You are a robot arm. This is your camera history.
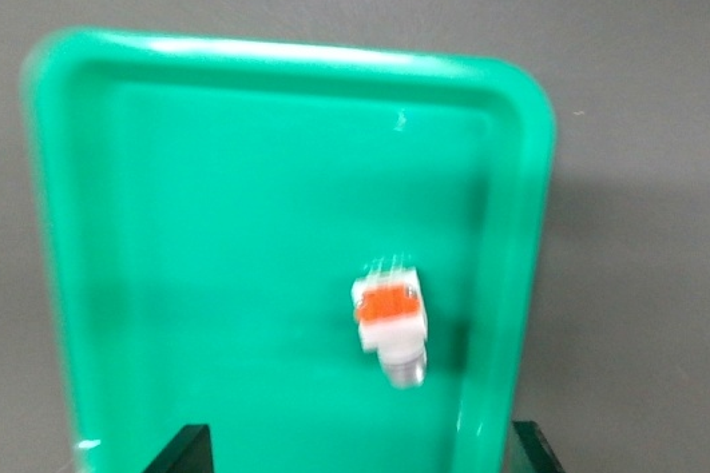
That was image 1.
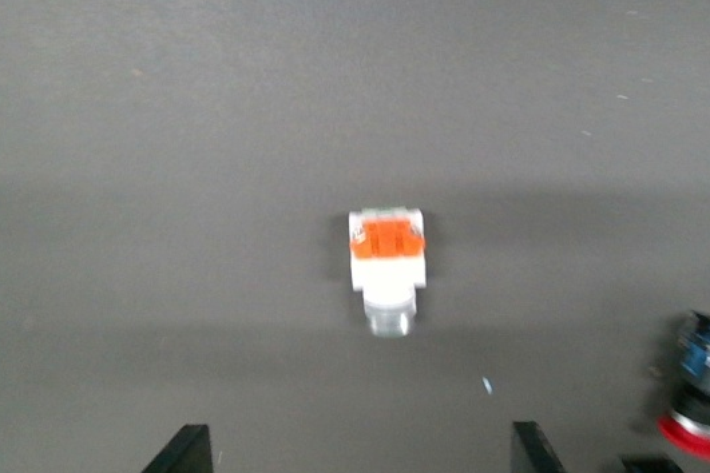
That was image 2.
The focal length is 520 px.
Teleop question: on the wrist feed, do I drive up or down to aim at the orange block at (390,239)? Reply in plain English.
Up in the wrist-cam view.

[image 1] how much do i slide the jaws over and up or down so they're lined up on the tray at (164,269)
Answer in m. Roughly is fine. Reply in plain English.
0.13 metres to the left and 0.04 metres up in the tool frame.

